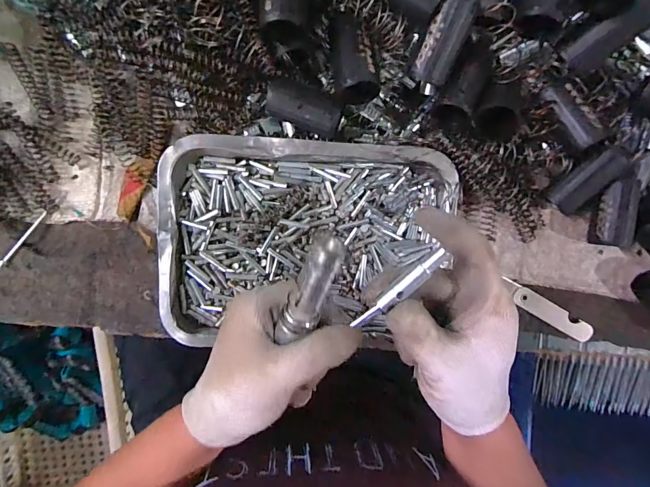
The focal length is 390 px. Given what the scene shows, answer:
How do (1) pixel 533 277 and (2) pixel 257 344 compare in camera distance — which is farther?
(1) pixel 533 277

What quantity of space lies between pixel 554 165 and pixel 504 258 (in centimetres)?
9.3

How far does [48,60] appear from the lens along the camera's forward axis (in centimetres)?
34.5

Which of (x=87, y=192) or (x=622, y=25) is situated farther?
(x=87, y=192)

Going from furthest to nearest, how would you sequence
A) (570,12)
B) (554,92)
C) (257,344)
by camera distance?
(554,92) > (570,12) > (257,344)

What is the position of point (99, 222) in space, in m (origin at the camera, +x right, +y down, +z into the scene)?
(-0.210, -0.019, 0.361)

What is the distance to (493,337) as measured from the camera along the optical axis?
0.24 m

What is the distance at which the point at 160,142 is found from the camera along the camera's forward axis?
357 mm

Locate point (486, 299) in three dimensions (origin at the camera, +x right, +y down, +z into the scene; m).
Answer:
(0.099, 0.035, 0.246)

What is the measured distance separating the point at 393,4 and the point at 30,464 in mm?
1261

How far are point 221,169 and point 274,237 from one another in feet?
0.25

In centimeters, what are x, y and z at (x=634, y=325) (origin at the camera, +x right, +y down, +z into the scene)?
(30.1, 8.0, 39.1)

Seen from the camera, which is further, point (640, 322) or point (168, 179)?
point (640, 322)

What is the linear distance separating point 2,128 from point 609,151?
0.53 metres

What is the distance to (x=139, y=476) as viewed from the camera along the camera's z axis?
0.923 feet

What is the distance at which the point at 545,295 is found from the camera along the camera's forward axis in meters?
0.39

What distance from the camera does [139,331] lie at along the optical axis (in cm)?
37.1

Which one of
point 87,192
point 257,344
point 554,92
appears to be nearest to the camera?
point 257,344

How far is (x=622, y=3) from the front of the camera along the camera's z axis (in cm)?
29.4

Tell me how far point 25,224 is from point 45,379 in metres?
0.49

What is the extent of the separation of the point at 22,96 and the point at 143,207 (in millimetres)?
147

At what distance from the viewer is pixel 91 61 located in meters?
0.34

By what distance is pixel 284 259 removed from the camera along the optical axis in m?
0.36
